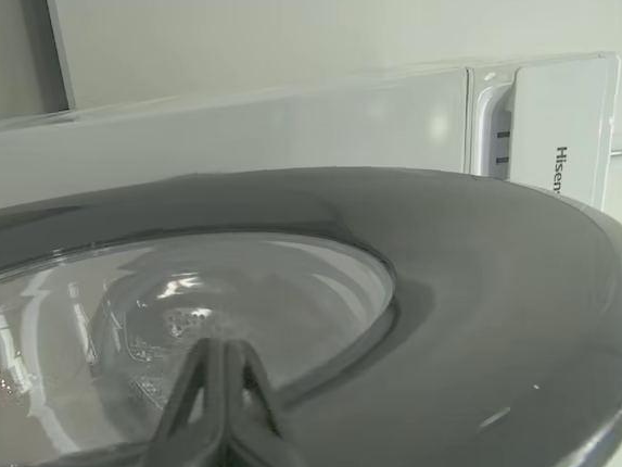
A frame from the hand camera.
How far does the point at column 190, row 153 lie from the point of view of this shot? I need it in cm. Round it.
45 cm.

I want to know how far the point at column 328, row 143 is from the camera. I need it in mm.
Its depth is about 449 mm.

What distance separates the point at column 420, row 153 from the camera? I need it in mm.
Around 454 mm.

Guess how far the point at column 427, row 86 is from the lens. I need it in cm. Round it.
It's about 44 cm away.

